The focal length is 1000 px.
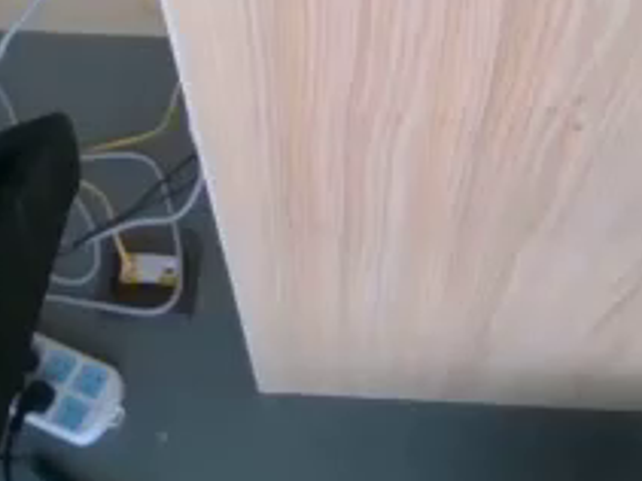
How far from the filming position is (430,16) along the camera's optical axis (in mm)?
461

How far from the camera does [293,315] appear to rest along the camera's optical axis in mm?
816

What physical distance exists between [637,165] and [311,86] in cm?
19.7

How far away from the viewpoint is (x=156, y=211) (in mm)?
1115

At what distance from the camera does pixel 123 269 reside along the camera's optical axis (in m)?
1.102

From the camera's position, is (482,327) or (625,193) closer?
(625,193)

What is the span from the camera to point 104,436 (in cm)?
104.2

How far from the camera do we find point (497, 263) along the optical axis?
0.704 m

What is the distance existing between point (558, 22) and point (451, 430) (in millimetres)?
651

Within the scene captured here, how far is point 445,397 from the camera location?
1.004 m

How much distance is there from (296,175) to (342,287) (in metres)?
0.173

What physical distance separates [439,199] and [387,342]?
26.1 centimetres

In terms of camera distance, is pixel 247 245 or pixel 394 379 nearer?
pixel 247 245

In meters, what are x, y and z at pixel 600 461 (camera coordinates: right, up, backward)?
(0.287, -0.223, -1.027)

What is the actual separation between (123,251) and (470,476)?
43.0 centimetres

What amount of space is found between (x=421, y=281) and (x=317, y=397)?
349 millimetres

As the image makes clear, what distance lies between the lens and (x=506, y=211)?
2.078ft

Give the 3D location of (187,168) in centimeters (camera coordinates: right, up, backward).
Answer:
(-14.4, 8.0, -114.0)

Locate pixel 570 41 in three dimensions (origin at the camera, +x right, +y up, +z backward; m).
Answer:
(0.119, 0.095, -0.471)

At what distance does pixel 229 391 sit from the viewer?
3.475ft
